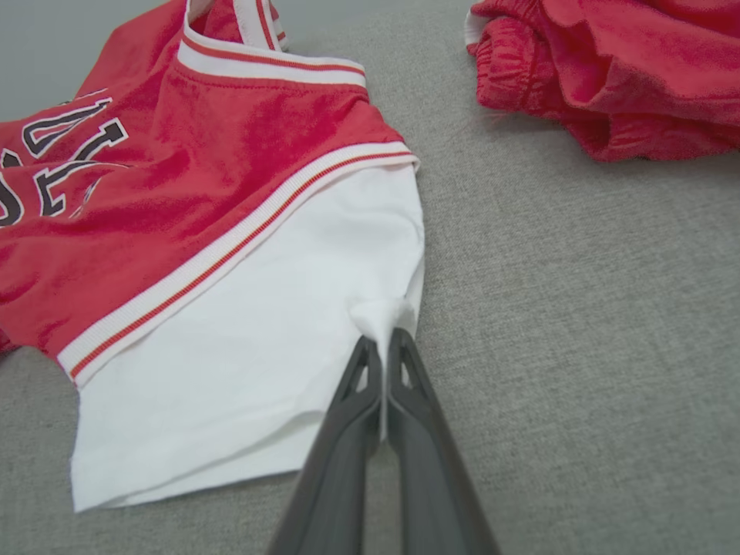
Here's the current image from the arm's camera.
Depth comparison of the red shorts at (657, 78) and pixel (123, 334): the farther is pixel (123, 334).
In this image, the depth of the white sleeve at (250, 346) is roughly 0.126 metres.
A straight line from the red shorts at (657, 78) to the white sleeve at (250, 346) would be 0.147 metres long.
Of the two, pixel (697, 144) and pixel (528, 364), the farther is pixel (697, 144).
